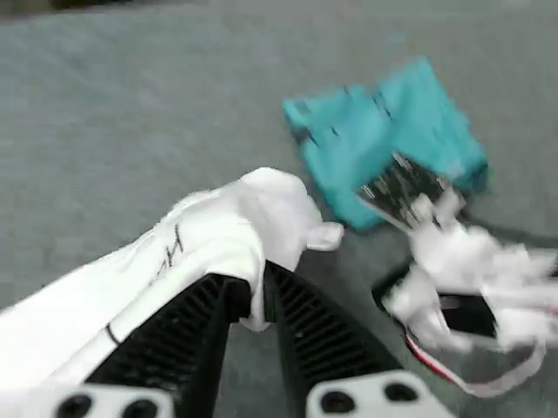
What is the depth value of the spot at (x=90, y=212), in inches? about 13.4 in
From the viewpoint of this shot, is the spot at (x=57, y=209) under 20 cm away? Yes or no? no
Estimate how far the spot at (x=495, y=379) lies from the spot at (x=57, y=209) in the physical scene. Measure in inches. about 14.7 in
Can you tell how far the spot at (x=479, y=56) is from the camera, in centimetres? about 46.3 cm
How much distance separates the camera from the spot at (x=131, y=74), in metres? about 0.418 m
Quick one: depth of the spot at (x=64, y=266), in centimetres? about 31.7 cm
